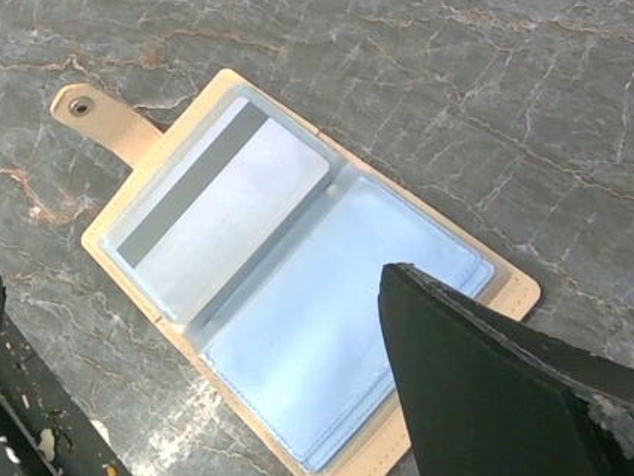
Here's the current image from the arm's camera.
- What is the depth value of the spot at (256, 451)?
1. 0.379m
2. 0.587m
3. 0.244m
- 3. 0.244m
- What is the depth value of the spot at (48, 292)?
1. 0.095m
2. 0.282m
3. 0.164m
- 2. 0.282m
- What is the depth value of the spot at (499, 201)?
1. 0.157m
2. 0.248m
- 2. 0.248m
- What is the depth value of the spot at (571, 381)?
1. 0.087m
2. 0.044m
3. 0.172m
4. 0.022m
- 1. 0.087m
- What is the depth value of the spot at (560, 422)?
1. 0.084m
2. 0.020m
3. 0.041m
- 1. 0.084m
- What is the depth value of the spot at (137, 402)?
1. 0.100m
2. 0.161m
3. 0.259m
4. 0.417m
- 3. 0.259m
